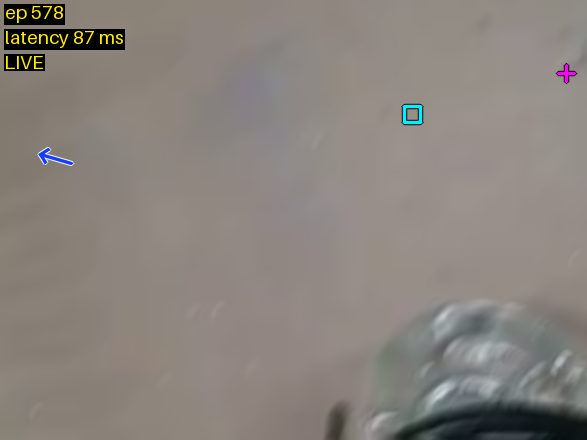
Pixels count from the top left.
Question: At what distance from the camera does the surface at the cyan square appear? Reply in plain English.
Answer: The depth is 0.314 m.

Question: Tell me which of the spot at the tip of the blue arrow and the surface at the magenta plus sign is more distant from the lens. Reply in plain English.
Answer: The spot at the tip of the blue arrow is the more distant one.

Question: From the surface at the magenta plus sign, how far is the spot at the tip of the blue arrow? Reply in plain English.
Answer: That's roughly 0.210 m.

